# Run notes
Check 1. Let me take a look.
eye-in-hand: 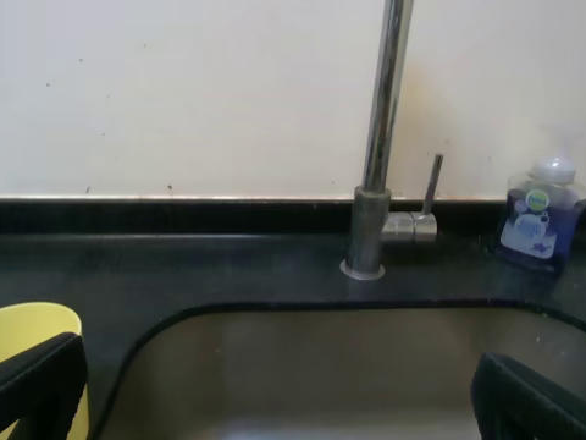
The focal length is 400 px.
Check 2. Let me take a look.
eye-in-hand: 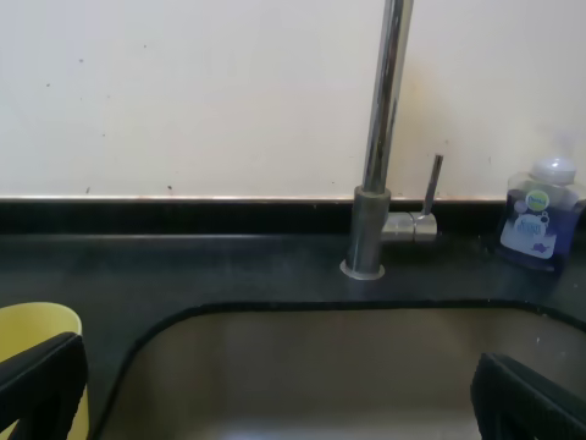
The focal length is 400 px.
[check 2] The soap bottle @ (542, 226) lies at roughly 44.9 cm from the camera.
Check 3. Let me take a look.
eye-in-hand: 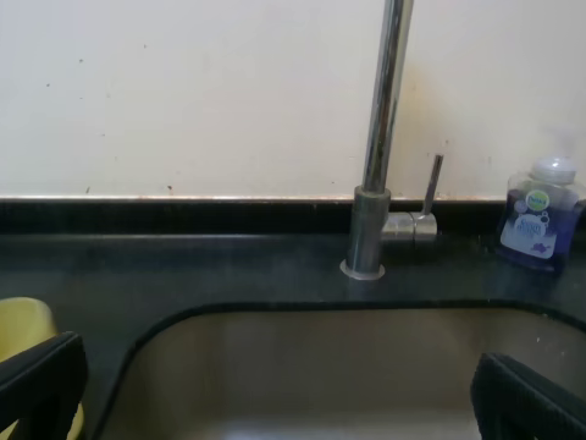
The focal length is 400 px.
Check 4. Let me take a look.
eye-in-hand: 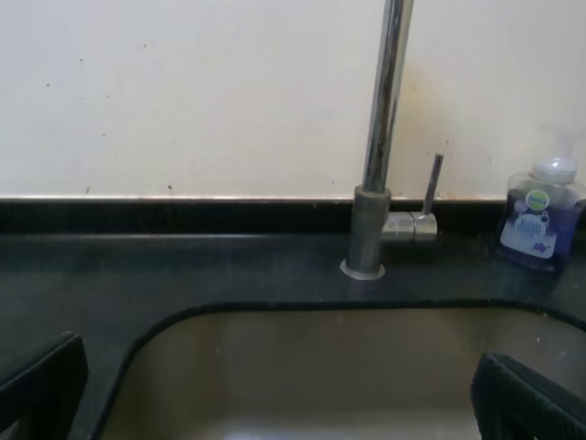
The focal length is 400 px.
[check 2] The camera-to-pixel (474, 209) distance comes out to 51.3 cm.
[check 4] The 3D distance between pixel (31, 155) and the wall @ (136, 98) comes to 14.4 cm.
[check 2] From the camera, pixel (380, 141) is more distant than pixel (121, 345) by 5.6 cm.
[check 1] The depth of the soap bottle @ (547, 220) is 44.4 cm.
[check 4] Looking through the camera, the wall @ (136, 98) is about 43.6 cm away.
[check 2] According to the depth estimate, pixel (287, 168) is 48.3 cm from the camera.
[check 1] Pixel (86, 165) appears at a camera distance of 46.1 cm.
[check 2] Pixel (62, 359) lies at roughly 8.4 cm from the camera.
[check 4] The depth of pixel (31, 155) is 45.1 cm.
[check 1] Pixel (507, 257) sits 47.6 cm from the camera.
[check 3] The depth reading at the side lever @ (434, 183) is 43.1 cm.
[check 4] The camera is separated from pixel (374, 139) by 38.1 cm.
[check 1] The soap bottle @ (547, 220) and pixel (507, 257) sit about 6.0 cm from each other.
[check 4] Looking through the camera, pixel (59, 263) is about 42.9 cm away.
